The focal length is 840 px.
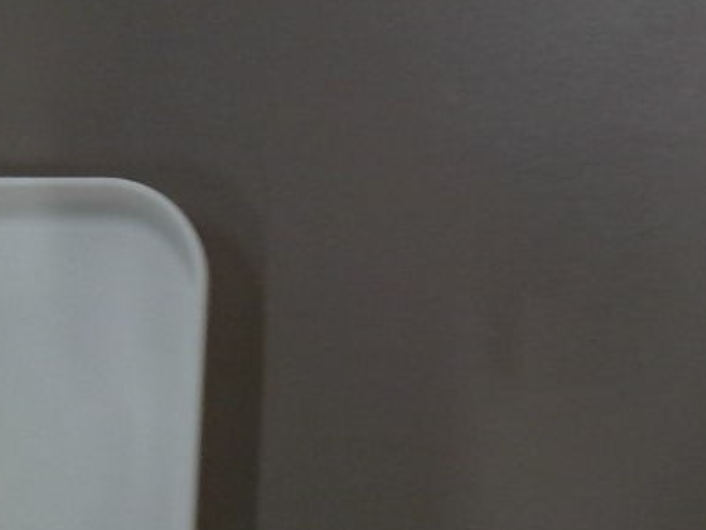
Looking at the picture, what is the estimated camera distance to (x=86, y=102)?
0.30 metres

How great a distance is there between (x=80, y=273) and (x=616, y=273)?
181 millimetres

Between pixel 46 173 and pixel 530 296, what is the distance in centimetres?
17.2

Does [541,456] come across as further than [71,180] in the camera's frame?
No

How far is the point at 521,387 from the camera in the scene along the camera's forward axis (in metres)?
0.27

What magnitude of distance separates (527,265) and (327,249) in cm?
6.7

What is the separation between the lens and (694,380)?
0.27 metres

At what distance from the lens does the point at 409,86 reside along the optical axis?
28.8 centimetres

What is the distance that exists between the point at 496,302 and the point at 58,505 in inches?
6.42

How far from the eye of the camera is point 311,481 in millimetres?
278

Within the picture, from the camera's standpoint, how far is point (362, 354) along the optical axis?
28.0cm

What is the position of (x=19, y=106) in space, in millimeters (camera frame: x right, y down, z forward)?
(-116, -55, 306)

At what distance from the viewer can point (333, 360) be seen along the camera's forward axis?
28.2 centimetres

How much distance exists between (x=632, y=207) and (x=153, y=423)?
0.577ft

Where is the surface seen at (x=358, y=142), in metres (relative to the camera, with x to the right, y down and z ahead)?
(0.002, -0.041, 0.288)

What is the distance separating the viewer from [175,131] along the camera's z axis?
0.974ft

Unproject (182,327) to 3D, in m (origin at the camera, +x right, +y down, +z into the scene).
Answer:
(-0.057, 0.021, 0.288)

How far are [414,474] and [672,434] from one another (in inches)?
3.37

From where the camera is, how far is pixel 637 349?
0.881 feet
